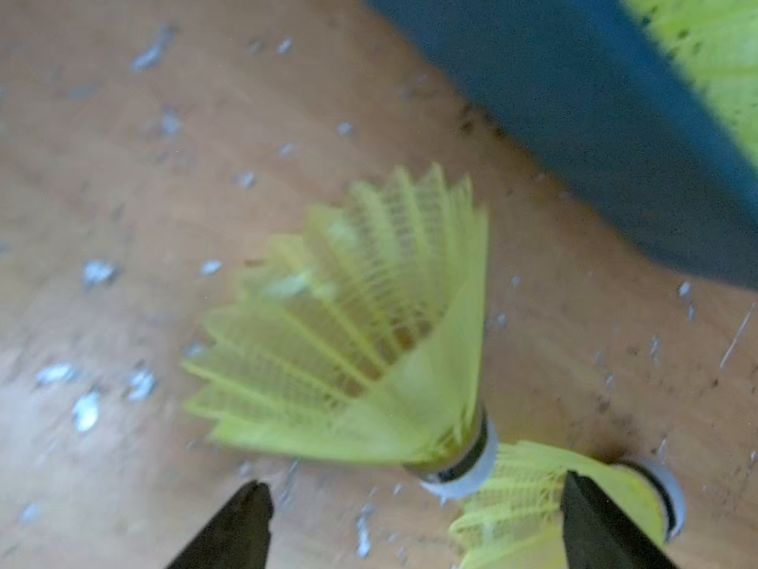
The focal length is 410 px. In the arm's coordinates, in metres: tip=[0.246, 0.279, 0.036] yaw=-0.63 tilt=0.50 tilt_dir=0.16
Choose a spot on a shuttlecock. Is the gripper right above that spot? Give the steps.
Shuttlecock: at (340, 368)
Going straight down, the gripper lands at: (375, 449)
Gap right in the image ≈ -0.010 m
Gap up in the image ≈ 0.024 m
Image right, in the arm's axes = (cos(yaw), sin(yaw)) = (cos(-0.63), sin(-0.63)) = (0.808, -0.589)
Image up, in the arm's axes = (-sin(yaw), cos(yaw)) = (0.589, 0.808)
Move = gap right × image right + gap up × image up = -0.010 × (0.808, -0.589) + 0.024 × (0.589, 0.808) = (0.006, 0.025) m
Target = tip + move = (0.246, 0.279) + (0.006, 0.025) = (0.252, 0.304) m
Length of the move = √(0.006² + 0.025²) = 0.026 m
Lined up (within 0.02 m)? 0.026 ≥ 0.02, so no
